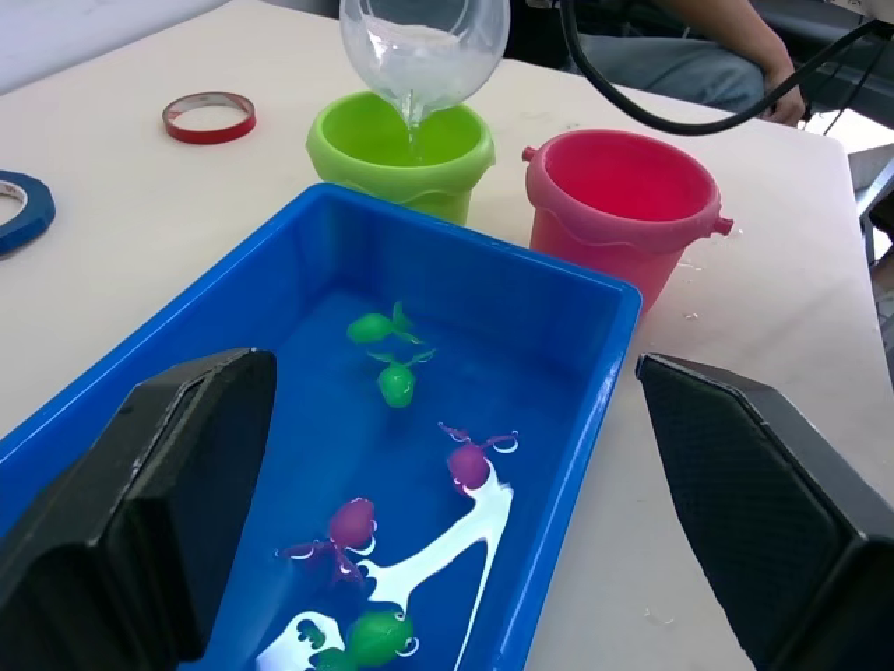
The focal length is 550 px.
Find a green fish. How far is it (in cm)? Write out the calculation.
Position in the image: (373, 327)
Endpoints: (354, 322), (411, 322)
Size in the image = 411 − 354 = 57 px
True size ≈ 3.3 cm
Distance = focal length × true size ÷ size in the image = 550 × 3.3 ÷ 57 = 31.8 cm
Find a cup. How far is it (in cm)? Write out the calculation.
Position in the image: (365, 126)
Endpoints: (318, 118), (484, 172)
Size in the image = √((484 − 318)² + (172 − 118)²) = 175 px
True size ≈ 10.5 cm
Distance = focal length × true size ÷ size in the image = 550 × 10.5 ÷ 175 = 33.0 cm
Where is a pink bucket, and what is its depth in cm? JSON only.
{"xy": [622, 201], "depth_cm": 37.0}
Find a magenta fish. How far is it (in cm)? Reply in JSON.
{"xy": [352, 524], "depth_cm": 23.7}
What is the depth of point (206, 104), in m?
0.557
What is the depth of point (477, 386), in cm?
30.2
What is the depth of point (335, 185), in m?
0.307
